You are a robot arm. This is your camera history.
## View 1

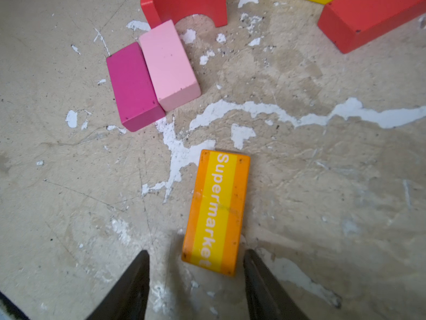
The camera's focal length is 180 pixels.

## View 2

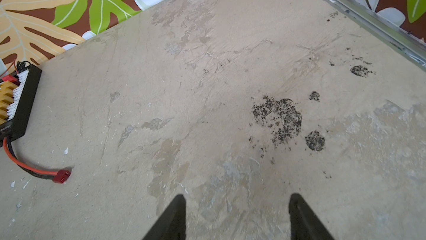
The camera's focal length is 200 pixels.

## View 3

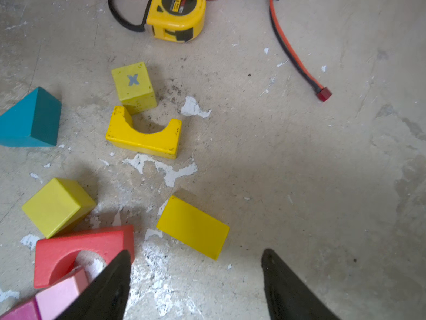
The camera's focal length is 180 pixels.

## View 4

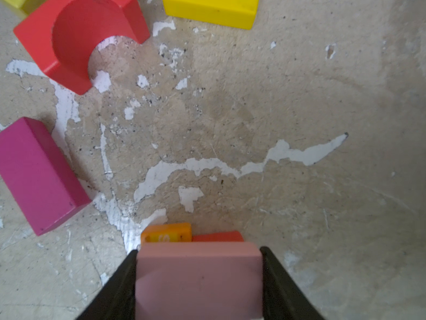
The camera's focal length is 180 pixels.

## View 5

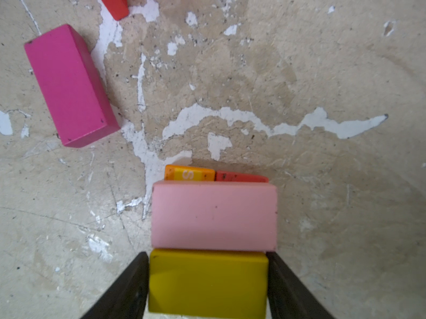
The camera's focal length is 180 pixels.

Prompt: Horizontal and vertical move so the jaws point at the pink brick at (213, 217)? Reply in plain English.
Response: Move the gripper 0.5 centimetres right and 2.6 centimetres up.

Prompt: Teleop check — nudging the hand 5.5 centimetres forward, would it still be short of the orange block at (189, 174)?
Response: nope

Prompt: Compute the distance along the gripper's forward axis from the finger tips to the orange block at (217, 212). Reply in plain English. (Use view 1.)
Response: About 1.2 centimetres.

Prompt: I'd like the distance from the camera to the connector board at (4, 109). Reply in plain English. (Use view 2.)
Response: 30.9 centimetres, roughly.

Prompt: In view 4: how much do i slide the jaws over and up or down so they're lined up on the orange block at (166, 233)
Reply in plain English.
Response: 1.5 centimetres left and 0.5 centimetres up to line up with the orange block at (166, 233).

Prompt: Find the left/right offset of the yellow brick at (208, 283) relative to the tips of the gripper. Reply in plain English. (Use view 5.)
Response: Probably 0.2 centimetres right.

